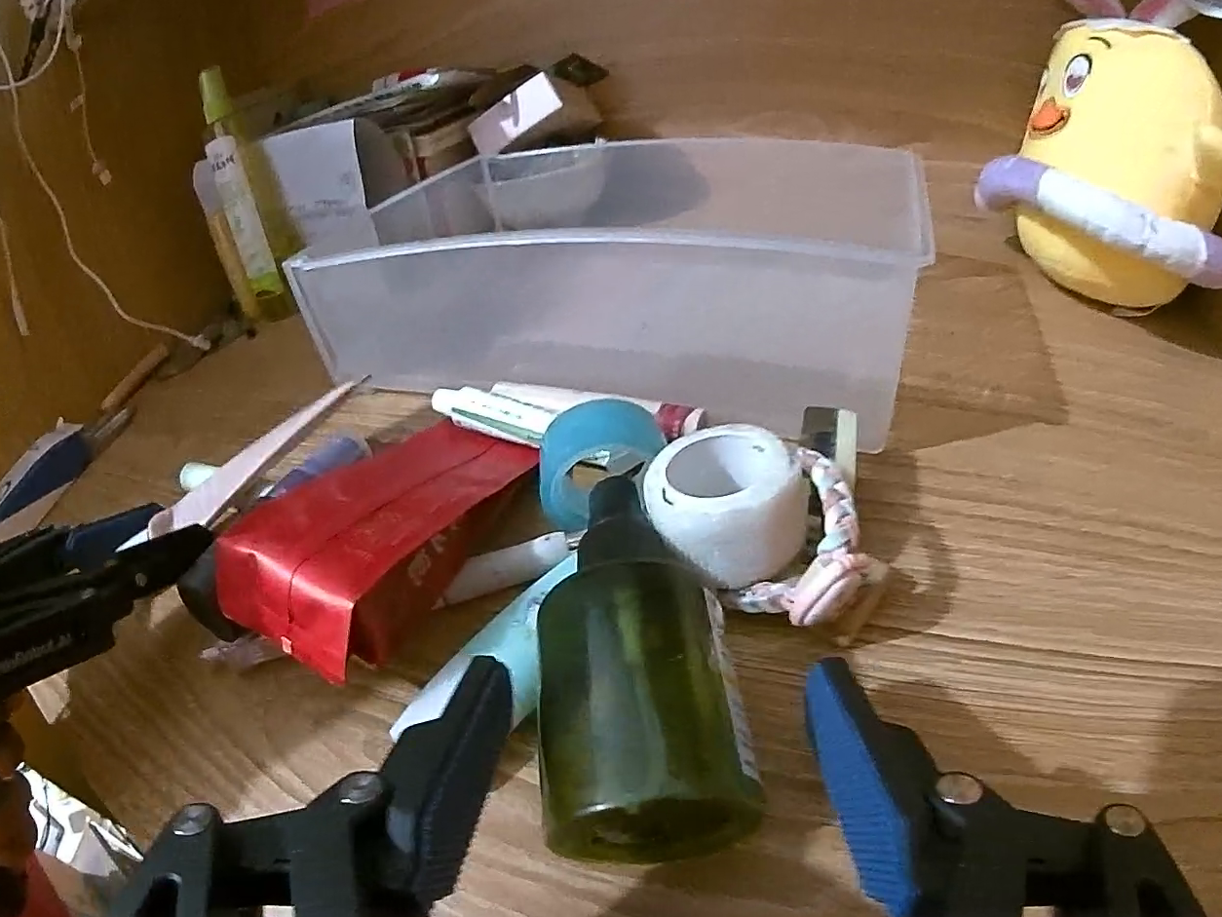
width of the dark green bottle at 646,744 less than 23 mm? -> No
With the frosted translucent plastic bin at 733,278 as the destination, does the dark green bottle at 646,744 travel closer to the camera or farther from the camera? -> Farther
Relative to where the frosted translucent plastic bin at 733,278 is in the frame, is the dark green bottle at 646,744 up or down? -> Down
